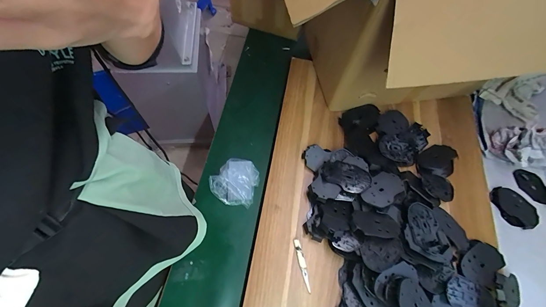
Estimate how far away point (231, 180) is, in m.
0.653
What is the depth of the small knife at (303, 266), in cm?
59.0
